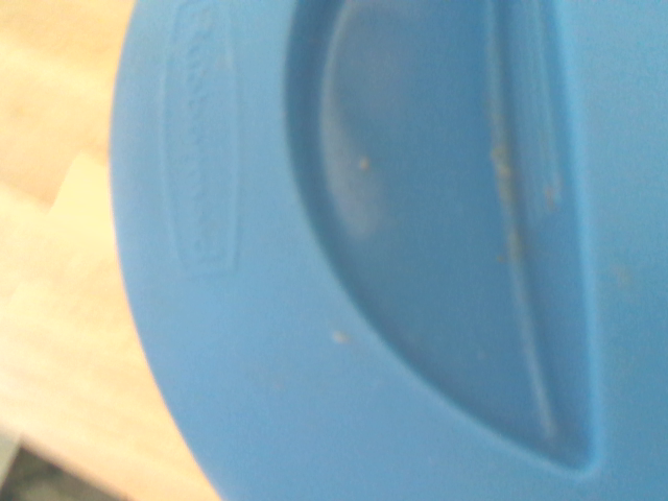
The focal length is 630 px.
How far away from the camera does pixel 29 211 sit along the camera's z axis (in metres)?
0.438

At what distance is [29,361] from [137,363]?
7.6 cm

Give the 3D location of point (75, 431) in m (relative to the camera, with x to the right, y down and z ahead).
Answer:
(-0.172, 0.124, 0.424)

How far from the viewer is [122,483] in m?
0.414

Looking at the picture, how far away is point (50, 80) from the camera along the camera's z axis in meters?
0.443

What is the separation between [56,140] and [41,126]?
0.015 metres

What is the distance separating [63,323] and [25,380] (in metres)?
0.047

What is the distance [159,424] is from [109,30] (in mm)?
269

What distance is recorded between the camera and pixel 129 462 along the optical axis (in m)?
0.415

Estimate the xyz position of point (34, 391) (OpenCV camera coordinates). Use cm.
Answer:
(-20.2, 9.9, 43.0)

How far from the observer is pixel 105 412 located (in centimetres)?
42.2

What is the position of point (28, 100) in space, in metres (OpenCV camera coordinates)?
(-0.213, -0.101, 0.444)

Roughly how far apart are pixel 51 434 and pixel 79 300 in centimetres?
9.1

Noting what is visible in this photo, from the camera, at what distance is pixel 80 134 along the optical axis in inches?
17.20

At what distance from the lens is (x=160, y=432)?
415 millimetres

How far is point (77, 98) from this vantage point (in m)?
0.439

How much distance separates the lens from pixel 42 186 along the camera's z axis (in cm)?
43.8

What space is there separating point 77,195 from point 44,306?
78 millimetres
